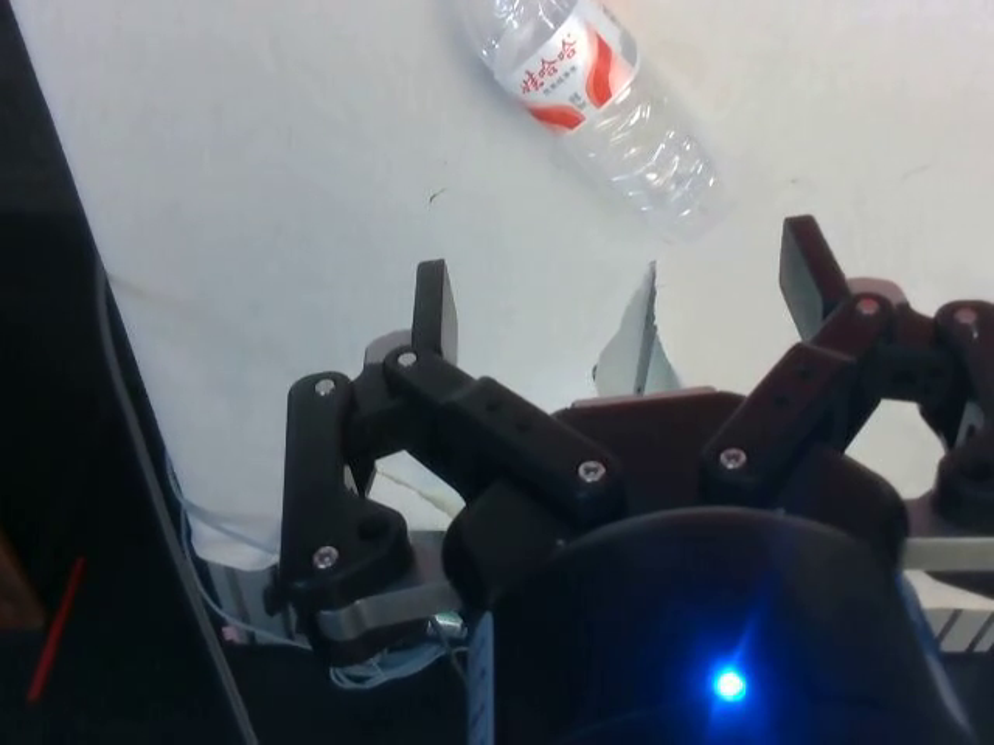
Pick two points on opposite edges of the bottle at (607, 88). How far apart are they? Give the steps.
True span ~ 5.6 cm
Endpoints: (560, 136), (639, 57)
Span in the image = sqrt((639 - 560)**2 + (136 - 57)**2) = 112 px
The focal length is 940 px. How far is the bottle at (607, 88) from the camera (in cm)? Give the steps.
Depth = focal length * true span / span in the image = 940 * 5.6 / 112 = 47.0 cm
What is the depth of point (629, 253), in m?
0.639
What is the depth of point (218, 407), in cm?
75.1
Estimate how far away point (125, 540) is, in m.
1.088
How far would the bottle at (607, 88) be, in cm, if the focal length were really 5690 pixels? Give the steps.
Depth = focal length * true span / span in the image = 5690 * 5.6 / 112 = 284.5 cm
